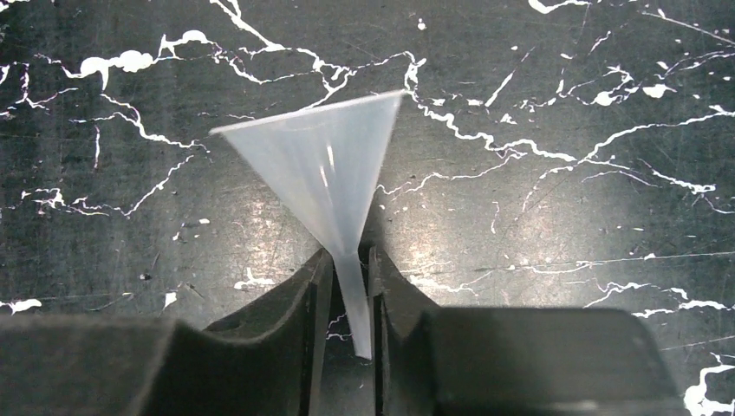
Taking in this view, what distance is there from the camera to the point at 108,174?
0.496ft

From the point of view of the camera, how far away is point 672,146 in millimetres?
156

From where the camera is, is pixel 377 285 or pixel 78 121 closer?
pixel 377 285

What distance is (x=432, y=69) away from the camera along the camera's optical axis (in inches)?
6.04

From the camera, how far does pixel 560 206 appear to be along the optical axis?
0.15 m

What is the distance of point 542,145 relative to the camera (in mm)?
155

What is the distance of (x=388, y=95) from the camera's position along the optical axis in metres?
0.15

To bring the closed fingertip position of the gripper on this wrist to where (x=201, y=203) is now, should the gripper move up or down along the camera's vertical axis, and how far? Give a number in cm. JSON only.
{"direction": "up", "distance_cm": 2.1}

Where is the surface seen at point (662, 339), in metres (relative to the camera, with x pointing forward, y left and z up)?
(0.157, -0.125, -0.054)

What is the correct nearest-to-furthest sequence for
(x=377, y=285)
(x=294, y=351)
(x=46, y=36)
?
(x=294, y=351) → (x=377, y=285) → (x=46, y=36)

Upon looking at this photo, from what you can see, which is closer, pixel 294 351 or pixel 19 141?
pixel 294 351

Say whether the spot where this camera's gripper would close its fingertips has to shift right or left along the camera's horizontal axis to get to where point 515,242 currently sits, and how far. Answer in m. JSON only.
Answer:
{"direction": "right", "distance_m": 0.069}

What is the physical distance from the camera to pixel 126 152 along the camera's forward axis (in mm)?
151

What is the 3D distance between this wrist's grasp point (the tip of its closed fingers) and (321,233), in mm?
14

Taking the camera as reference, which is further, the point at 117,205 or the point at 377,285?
the point at 117,205

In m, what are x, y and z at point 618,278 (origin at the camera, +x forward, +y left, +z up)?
(0.157, -0.105, -0.028)

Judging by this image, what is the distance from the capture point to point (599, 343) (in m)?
0.03

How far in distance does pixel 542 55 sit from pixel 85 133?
0.19 m

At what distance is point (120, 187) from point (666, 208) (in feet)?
0.74

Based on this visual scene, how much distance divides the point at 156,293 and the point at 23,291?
5.3 cm

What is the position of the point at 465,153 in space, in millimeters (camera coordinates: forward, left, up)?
(154, -40, 24)

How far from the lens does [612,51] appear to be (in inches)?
6.11

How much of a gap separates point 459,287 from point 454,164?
51 millimetres

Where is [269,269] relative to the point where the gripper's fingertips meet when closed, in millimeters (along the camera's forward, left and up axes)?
(3, 32, -6)

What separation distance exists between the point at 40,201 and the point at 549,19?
221 millimetres

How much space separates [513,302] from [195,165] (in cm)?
14.2

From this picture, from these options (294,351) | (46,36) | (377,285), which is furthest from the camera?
(46,36)
